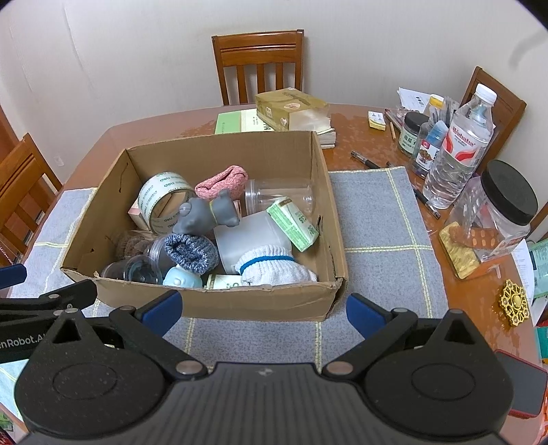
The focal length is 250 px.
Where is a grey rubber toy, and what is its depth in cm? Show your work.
Position in the image: (200, 215)
Endpoints: (177, 221), (234, 206)
Span in the image = sqrt((234 - 177)^2 + (221 - 206)^2) = 59 px
Real span ≈ 6.6 cm
Distance = focal length * real span / span in the image = 250 * 6.6 / 59 = 28.0 cm
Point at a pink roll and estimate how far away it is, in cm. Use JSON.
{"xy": [233, 179], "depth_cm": 31.5}
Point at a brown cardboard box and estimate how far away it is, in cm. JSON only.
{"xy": [271, 153], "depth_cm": 34.7}
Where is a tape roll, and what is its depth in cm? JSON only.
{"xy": [166, 190], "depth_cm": 30.2}
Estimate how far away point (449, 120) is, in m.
0.316
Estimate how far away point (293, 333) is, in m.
0.269
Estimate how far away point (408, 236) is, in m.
0.331
